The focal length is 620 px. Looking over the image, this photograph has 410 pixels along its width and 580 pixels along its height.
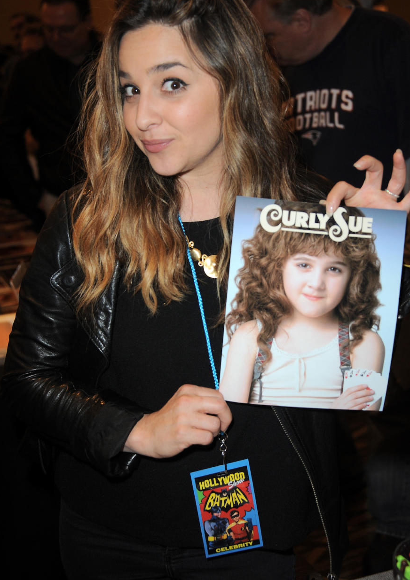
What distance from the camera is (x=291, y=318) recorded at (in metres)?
0.99

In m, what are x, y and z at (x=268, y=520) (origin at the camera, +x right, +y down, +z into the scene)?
(0.11, 0.41, 1.13)

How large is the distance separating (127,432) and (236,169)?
51 centimetres

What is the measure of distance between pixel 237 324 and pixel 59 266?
1.14ft

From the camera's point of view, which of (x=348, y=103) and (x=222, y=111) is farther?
(x=348, y=103)

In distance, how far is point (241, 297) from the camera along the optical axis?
0.99m

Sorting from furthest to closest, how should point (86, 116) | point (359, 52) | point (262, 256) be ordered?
point (359, 52) > point (86, 116) > point (262, 256)

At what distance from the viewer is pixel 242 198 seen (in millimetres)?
980

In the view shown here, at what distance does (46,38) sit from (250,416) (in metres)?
2.66

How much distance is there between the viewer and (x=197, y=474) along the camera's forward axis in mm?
1087

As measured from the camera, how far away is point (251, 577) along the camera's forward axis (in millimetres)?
1162

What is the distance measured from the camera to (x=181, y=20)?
1.04m

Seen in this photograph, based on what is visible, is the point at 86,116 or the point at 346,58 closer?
the point at 86,116

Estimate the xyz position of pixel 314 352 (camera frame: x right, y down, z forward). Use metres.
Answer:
(0.18, 0.10, 1.00)

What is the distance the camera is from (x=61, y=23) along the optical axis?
304 centimetres

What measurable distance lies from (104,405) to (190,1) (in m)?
0.70

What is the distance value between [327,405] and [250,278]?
240mm

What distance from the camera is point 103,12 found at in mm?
11885

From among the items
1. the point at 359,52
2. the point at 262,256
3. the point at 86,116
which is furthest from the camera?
the point at 359,52

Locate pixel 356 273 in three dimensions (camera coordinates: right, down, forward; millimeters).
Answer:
(242, -27, 995)

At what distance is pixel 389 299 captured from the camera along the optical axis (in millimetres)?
1008

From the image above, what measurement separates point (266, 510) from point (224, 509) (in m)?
0.10
